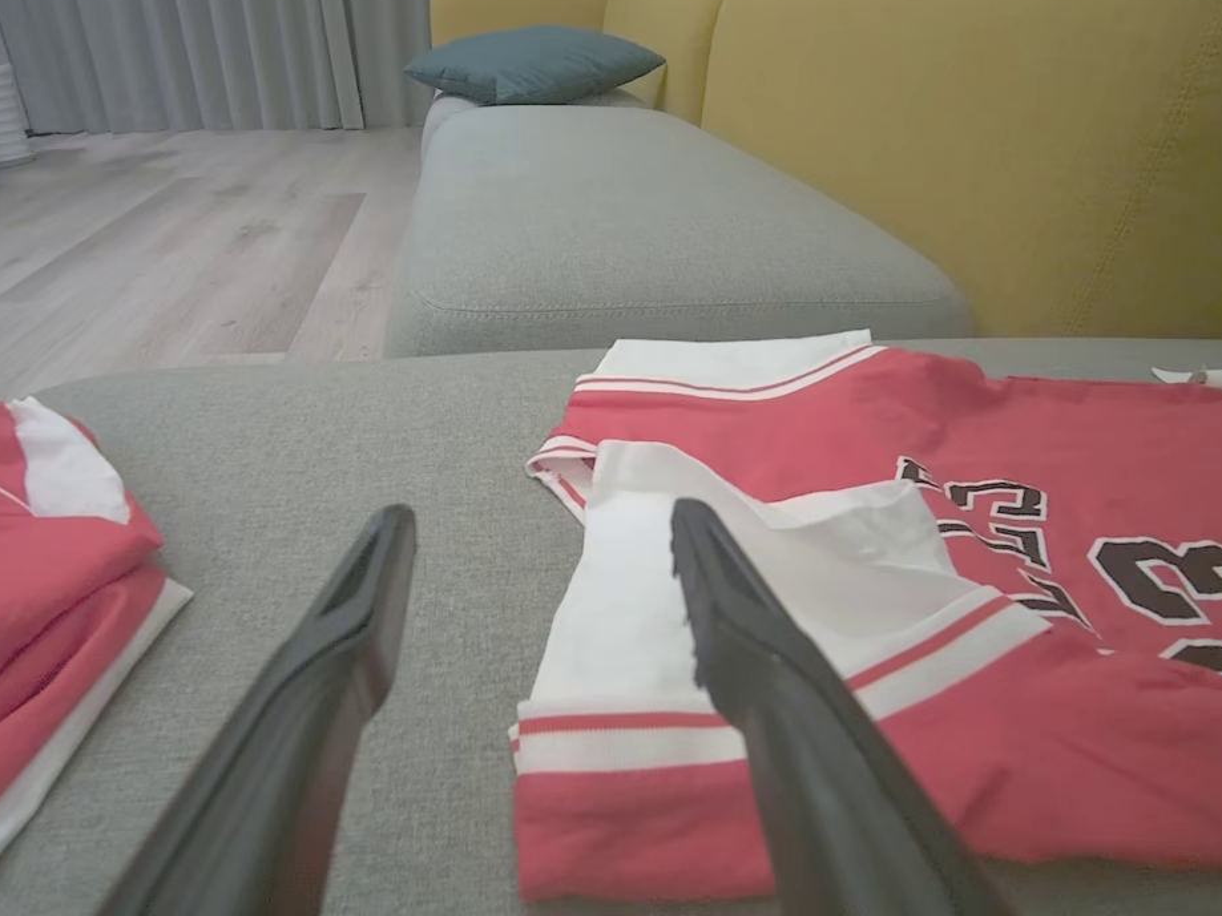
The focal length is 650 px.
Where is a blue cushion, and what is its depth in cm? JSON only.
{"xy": [535, 61], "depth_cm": 146.9}
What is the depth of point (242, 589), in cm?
23.0
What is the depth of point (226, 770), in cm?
6.2
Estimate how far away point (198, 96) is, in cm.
316.3
